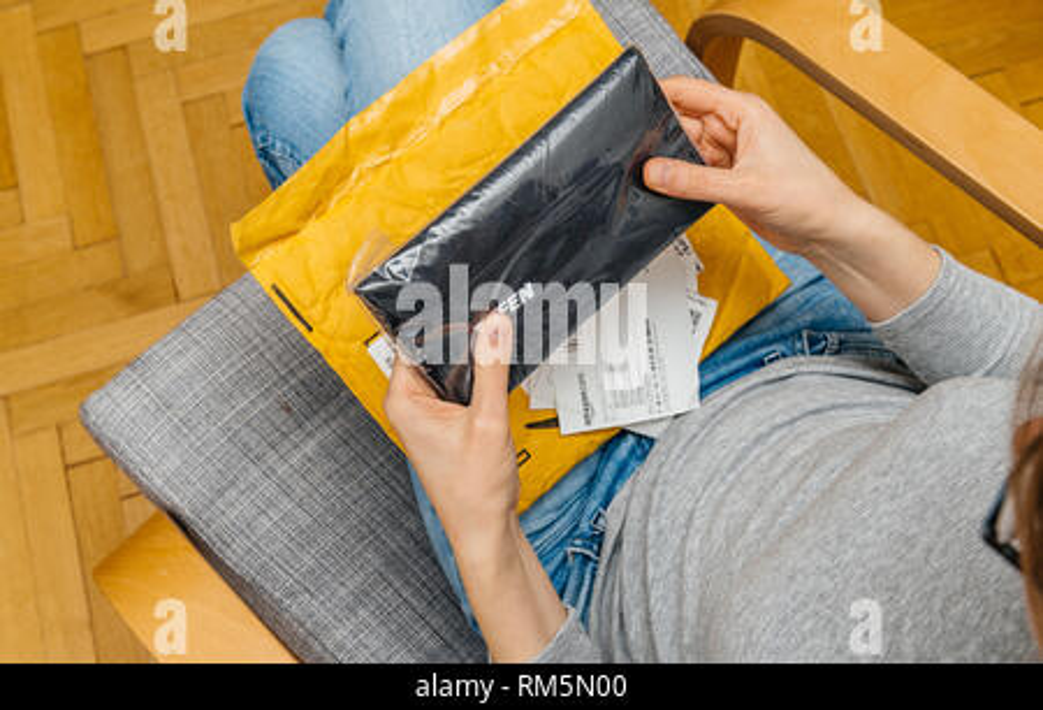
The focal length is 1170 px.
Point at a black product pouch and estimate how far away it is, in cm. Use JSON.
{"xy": [541, 235], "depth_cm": 68.1}
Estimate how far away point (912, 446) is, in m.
0.611
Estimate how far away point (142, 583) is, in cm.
69.1
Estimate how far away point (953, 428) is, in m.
0.606
